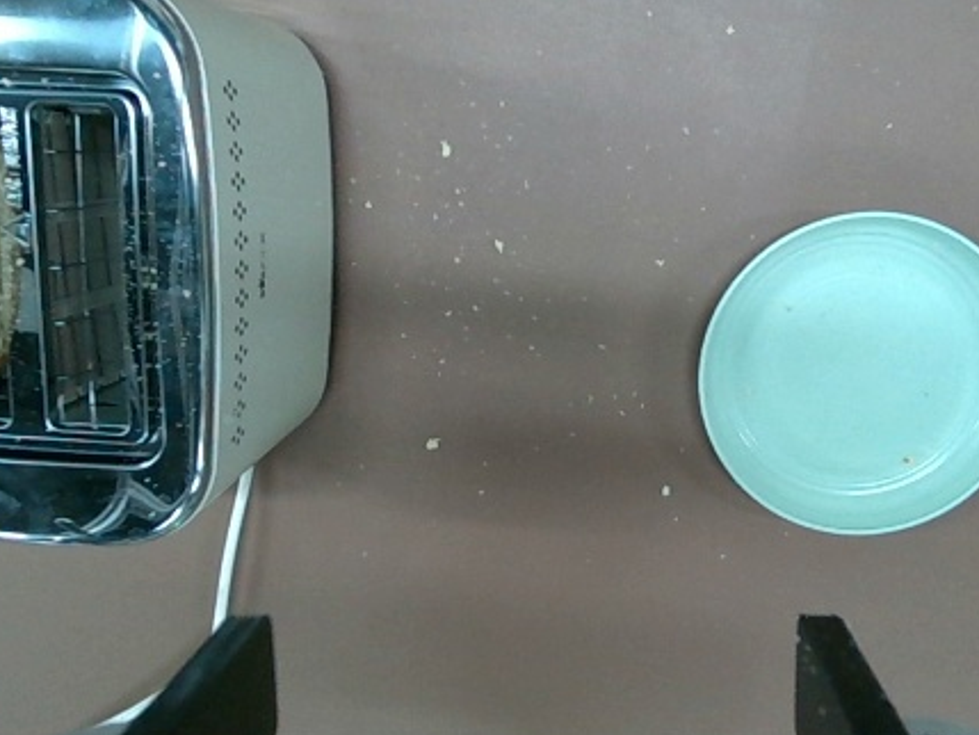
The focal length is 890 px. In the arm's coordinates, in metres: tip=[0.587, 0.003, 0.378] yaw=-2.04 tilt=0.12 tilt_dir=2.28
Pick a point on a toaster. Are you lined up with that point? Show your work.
Toaster: at (158, 119)
Going straight down, the gripper lands at: (606, 274)
Offset right in the image ≈ -0.170 m
Offset up in the image ≈ 0.097 m
Image right, in the arm's axes = (cos(yaw), sin(yaw)) = (cos(-2.04), sin(-2.04)) = (-0.452, -0.892)
Image up, in the arm's axes = (-sin(yaw), cos(yaw)) = (0.892, -0.452)
Move = offset right × image right + offset up × image up = -0.170 × (-0.452, -0.892) + 0.097 × (0.892, -0.452) = (0.163, 0.108) m
Target = tip + move = (0.587, 0.003) + (0.163, 0.108) = (0.750, 0.111) m
Distance to move = √(0.163² + 0.108²) = 0.196 m
Lined up (within 0.02 m)? 0.196 ≥ 0.02, so no
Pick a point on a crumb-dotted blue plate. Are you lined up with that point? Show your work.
Crumb-dotted blue plate: at (868, 352)
Going straight down, the gripper lands at: (606, 274)
Offset right in the image ≈ 0.159 m
Offset up in the image ≈ -0.051 m
Image right, in the arm's axes = (cos(yaw), sin(yaw)) = (cos(-2.04), sin(-2.04)) = (-0.452, -0.892)
Image up, in the arm's axes = (-sin(yaw), cos(yaw)) = (0.892, -0.452)
Move = offset right × image right + offset up × image up = 0.159 × (-0.452, -0.892) + (-0.051) × (0.892, -0.452) = (-0.117, -0.119) m
Target = tip + move = (0.587, 0.003) + (-0.117, -0.119) = (0.470, -0.116) m
Distance to move = √((-0.117)² + (-0.119)²) = 0.167 m
Lined up (within 0.02 m)? 0.167 ≥ 0.02, so no
